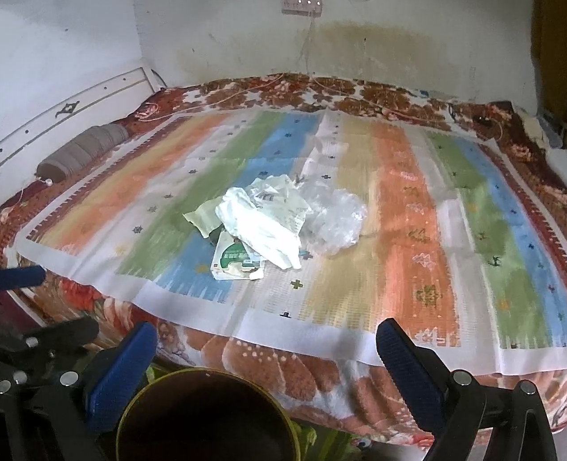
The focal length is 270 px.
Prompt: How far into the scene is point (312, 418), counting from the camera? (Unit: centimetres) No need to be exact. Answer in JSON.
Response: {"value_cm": 32}

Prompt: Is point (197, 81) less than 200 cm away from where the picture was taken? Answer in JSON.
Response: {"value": true}

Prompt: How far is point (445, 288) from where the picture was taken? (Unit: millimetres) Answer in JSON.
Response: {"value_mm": 343}

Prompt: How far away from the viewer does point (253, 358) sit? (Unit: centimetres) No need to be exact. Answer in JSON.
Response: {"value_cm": 30}

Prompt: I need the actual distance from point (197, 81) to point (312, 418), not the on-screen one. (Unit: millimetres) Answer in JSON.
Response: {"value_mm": 1578}

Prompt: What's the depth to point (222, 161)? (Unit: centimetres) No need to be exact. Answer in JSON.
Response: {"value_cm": 68}

